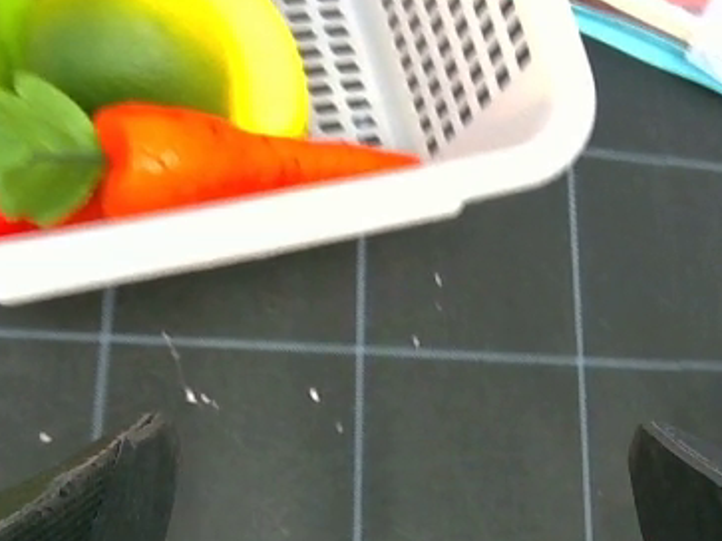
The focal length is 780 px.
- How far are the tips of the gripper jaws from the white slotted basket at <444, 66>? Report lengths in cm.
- 22.1cm
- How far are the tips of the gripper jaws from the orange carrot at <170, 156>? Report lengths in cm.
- 15.1cm
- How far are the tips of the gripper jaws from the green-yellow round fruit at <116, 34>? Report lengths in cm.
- 19.4cm
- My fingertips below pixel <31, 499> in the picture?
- no
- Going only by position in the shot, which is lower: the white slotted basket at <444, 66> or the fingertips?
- the fingertips
